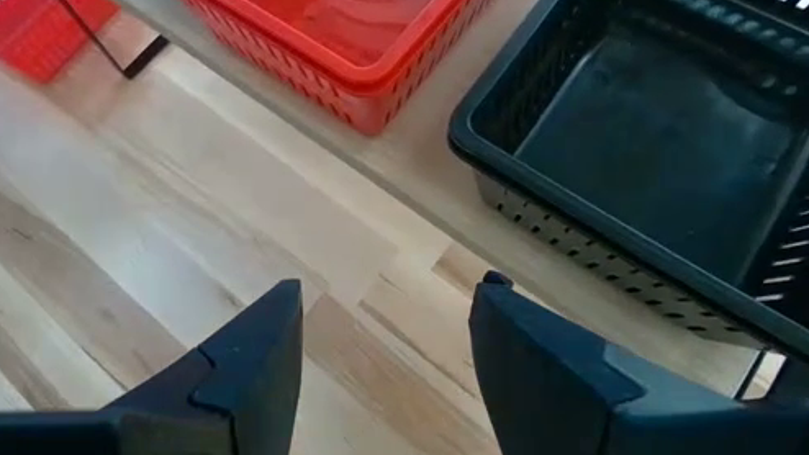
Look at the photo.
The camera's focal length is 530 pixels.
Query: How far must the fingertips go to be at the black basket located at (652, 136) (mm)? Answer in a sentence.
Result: From the fingertips, the distance to the black basket located at (652, 136) comes to 140 mm.
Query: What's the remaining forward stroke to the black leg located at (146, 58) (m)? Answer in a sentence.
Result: Along where the gripper points, the separation between its tips and the black leg located at (146, 58) is 0.336 m.
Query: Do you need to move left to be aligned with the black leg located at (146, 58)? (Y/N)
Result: Y
